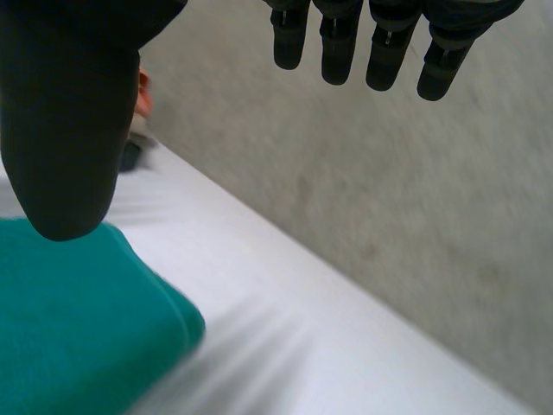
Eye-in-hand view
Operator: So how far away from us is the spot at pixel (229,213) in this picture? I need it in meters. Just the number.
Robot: 0.652
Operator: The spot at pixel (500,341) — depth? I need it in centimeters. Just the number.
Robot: 57.9
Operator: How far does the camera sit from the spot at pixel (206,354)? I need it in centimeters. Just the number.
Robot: 29.4
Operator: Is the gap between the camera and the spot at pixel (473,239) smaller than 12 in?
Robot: No.
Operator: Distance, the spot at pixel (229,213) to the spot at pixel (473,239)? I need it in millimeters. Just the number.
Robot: 441
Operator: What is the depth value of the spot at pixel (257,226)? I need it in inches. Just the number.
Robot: 26.1
